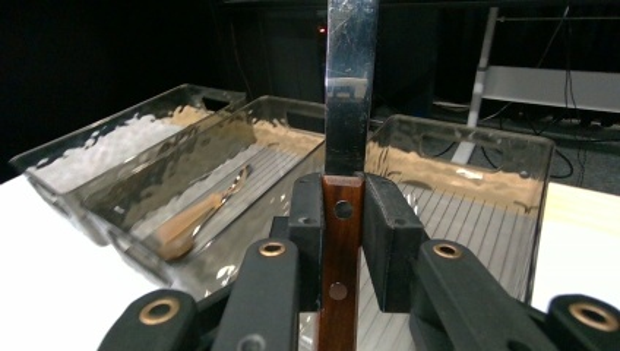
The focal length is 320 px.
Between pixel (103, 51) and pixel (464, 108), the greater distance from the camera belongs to pixel (464, 108).
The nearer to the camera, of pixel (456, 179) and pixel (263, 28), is pixel (456, 179).
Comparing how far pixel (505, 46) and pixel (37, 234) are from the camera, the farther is pixel (505, 46).
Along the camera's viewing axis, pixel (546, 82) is 1.29 meters out.
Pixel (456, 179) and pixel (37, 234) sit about 0.49 meters from each other.
